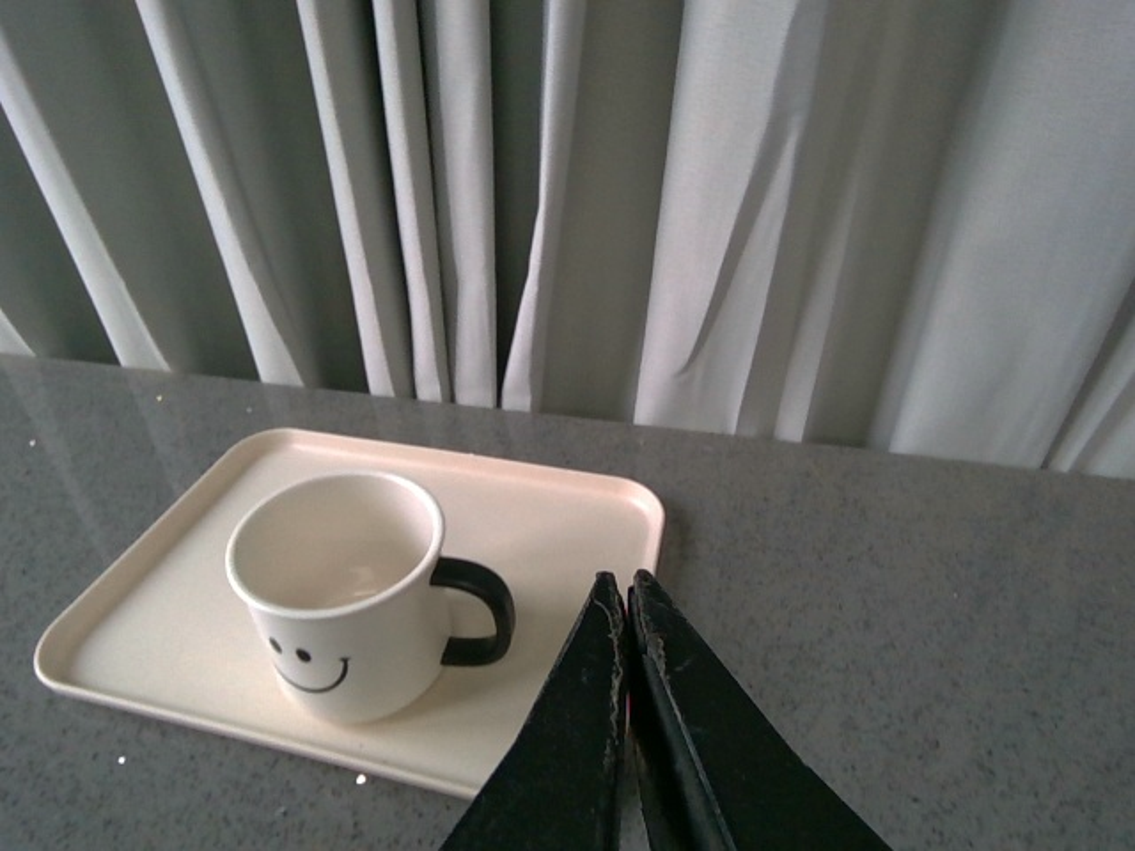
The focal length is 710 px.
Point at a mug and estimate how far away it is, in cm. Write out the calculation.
Pixel: (337, 566)
Endpoints: (314, 477), (421, 691)
Size in the image = sqrt((421 - 314)**2 + (691 - 477)**2) = 239 px
Actual size ~ 11.5 cm
Depth = focal length * actual size / size in the image = 710 * 11.5 / 239 = 34.2 cm
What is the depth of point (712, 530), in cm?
44.6
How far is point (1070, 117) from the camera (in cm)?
35.7
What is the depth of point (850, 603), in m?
0.396
